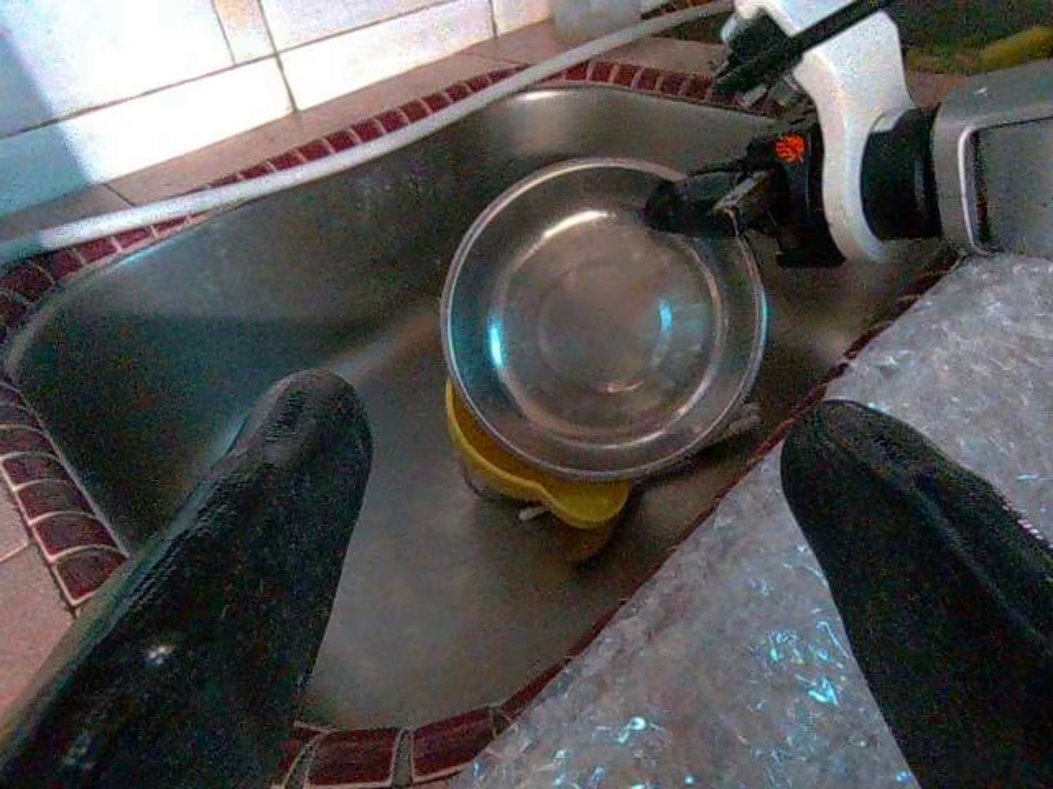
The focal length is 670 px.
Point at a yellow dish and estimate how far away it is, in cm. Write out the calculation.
Pixel: (586, 505)
Endpoints: (447, 422), (616, 516)
Size in pixels = √((616 − 447)² + (516 − 422)²) = 193 px
Physical size ≈ 10.2 cm
Distance = focal length × physical size ÷ size in pixels = 670 × 10.2 ÷ 193 = 35.4 cm
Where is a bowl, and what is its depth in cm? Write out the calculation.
Pixel: (604, 336)
Endpoints: (488, 206), (712, 436)
Size in pixels = √((712 − 488)² + (436 − 206)²) = 321 px
Physical size ≈ 16.6 cm
Distance = focal length × physical size ÷ size in pixels = 670 × 16.6 ÷ 321 = 34.6 cm
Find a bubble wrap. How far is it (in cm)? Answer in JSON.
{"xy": [721, 681], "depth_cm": 12.6}
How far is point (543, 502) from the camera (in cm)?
35.4
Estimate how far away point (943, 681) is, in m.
0.068
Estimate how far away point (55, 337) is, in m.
0.310
